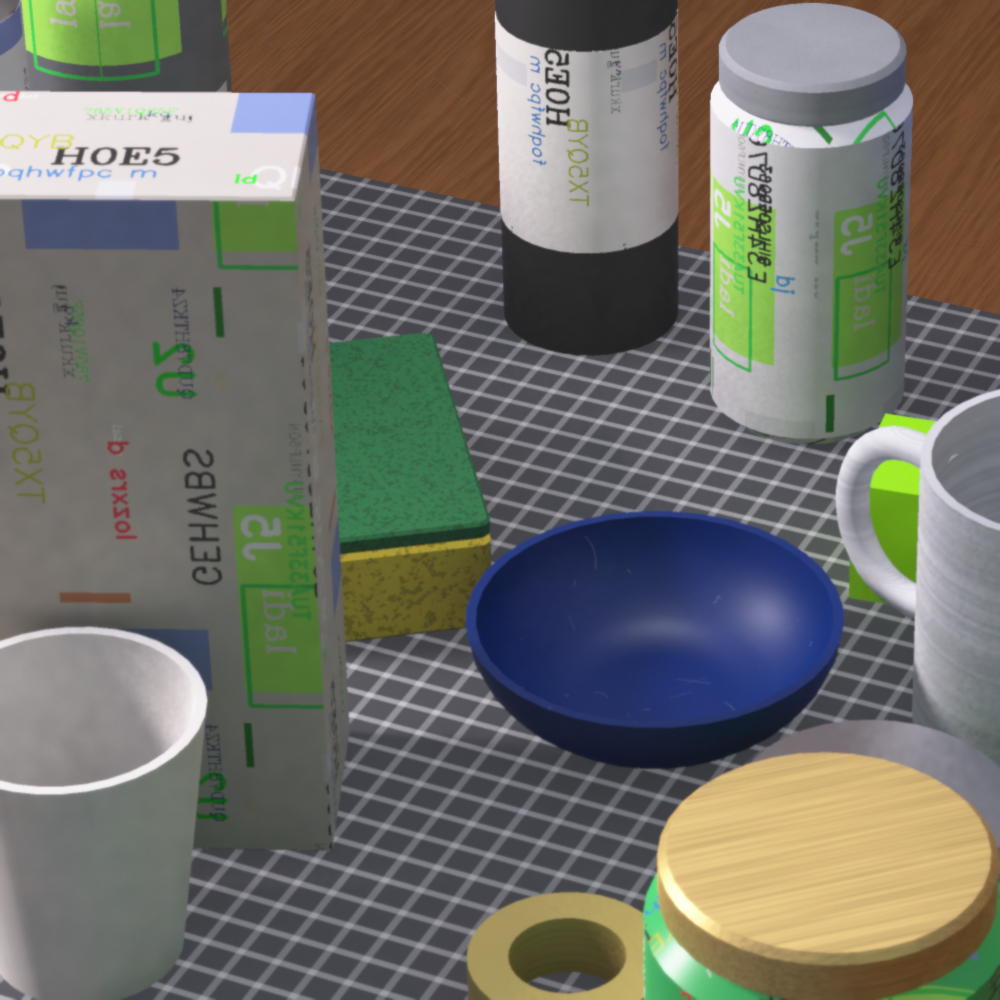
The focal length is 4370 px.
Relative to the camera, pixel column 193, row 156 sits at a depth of 1.15 m.
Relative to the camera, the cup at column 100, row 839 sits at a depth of 1.16 m.
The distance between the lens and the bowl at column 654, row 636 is 1.33 m.
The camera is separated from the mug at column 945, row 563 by 1.24 m.
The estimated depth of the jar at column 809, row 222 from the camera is 1.37 m.
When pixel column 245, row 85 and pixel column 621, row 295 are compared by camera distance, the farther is pixel column 245, row 85.
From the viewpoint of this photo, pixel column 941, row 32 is 3.16 m away.
